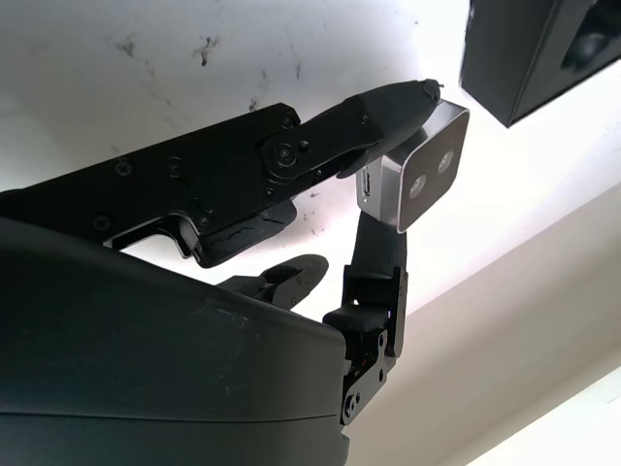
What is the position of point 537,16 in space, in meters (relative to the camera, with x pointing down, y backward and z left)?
(-0.081, -0.141, -0.081)

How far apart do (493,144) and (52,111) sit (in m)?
0.288

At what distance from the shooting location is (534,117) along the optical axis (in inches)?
11.82

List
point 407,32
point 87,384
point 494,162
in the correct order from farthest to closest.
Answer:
point 494,162 > point 407,32 > point 87,384

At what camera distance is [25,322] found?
1.75 inches

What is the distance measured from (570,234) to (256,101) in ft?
3.238

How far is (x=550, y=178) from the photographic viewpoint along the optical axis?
472 millimetres

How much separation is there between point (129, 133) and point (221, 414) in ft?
0.367

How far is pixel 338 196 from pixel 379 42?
3.98 inches

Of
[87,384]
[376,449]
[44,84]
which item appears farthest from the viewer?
[376,449]

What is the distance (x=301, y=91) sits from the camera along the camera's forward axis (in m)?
0.161

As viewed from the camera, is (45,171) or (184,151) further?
(45,171)

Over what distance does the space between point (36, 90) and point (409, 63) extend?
5.84 inches

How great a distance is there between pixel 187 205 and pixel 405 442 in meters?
1.017

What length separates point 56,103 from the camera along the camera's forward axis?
118mm

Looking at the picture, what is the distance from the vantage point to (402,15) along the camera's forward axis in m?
0.156

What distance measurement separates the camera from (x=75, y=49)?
4.29 inches

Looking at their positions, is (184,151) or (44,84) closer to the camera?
(184,151)

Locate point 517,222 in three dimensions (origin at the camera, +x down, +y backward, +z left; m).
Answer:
(-0.017, -0.589, -0.309)

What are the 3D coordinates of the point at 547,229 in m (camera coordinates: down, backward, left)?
(-0.010, -0.844, -0.511)

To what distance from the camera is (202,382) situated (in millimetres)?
62

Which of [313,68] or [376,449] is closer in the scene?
[313,68]

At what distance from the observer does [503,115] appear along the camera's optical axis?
19.0 centimetres
